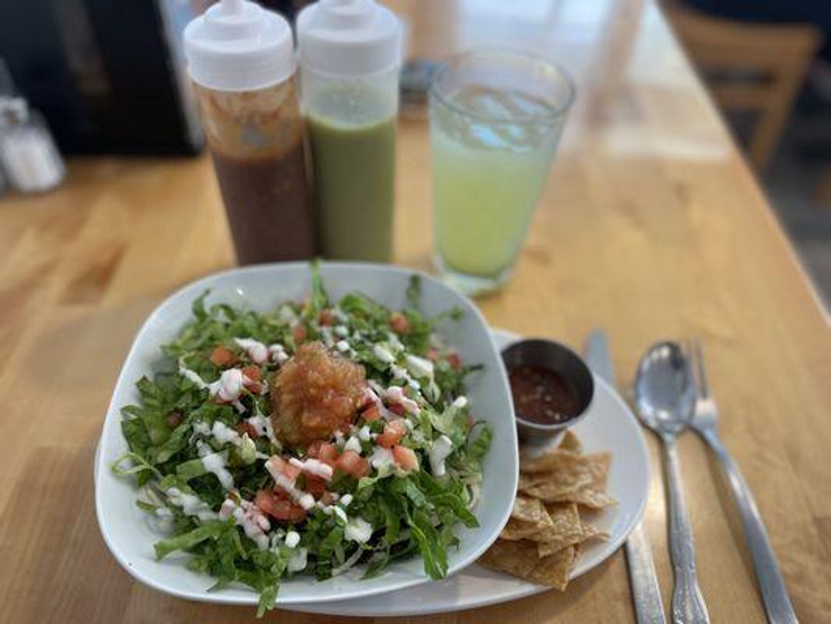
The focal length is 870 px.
### Let's figure out how wide the spoon bowl at x=664, y=389 is.
3.4 cm

### The clear glass tumbler — depth?
49.7 cm

### Planning a pinch grasp on the small black bowl at x=557, y=365: how wide is it?
5.5 cm

### The clear glass tumbler width?
7.2 cm

